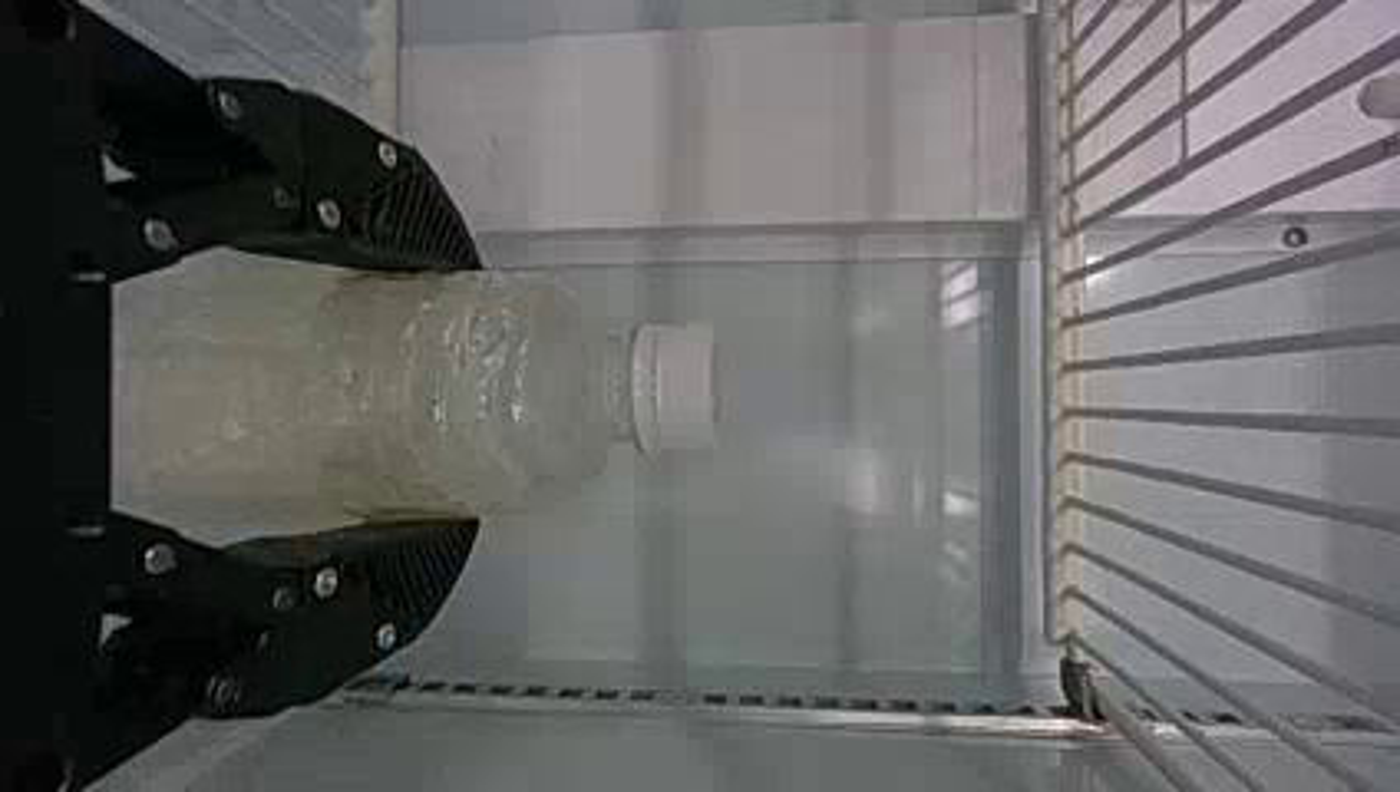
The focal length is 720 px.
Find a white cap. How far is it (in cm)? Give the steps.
Pixel: (671, 348)
Edges: (673, 325), (673, 450)
Size in the image = 450 - 325 = 125 px
Real size ≈ 2.9 cm
Depth = focal length * real size / size in the image = 720 * 2.9 / 125 = 16.7 cm
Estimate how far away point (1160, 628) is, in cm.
28.9
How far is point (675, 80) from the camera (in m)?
0.300
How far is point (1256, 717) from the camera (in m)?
0.166
